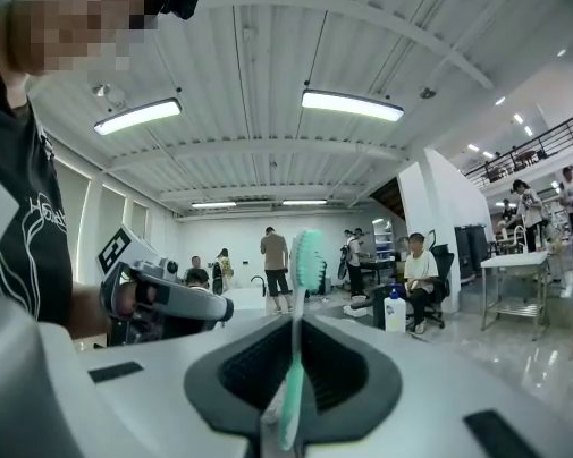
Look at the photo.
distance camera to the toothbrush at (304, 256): 0.3 feet
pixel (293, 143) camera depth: 8.0 feet
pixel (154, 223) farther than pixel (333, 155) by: 3.3 feet
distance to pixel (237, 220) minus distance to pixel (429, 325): 10.6 feet
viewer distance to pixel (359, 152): 8.3 feet
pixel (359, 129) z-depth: 7.3 feet
